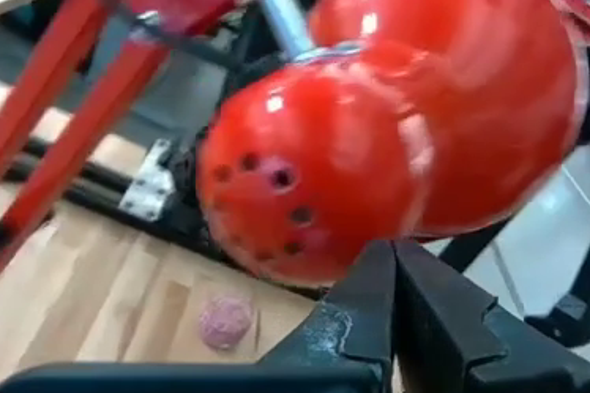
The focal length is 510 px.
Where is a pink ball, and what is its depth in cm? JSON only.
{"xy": [221, 321], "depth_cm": 59.3}
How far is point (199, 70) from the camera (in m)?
3.002
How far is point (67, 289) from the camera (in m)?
0.561
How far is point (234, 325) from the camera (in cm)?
59.4
